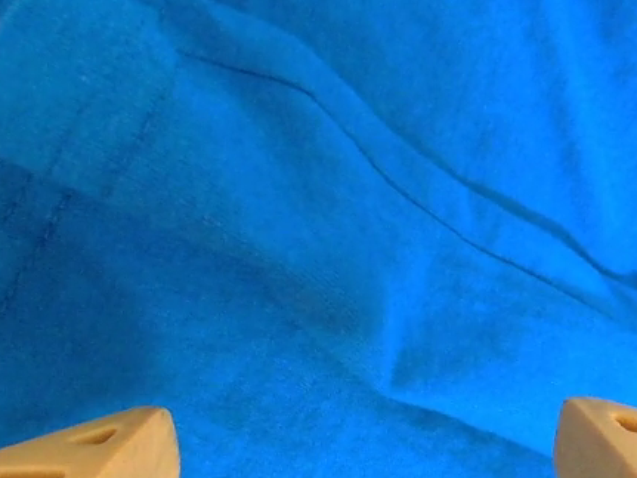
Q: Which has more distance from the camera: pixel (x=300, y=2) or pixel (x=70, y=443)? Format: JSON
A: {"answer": "pixel (x=300, y=2)"}
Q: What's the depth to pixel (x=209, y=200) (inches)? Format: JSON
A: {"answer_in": 4.3}
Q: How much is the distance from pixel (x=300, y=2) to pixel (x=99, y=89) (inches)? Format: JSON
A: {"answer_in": 1.6}
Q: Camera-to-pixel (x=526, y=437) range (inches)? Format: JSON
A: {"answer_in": 5.8}
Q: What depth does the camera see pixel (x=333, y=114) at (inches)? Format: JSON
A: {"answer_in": 4.6}
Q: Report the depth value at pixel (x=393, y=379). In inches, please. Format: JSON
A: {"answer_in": 5.2}
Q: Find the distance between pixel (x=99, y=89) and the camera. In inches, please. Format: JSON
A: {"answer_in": 3.9}
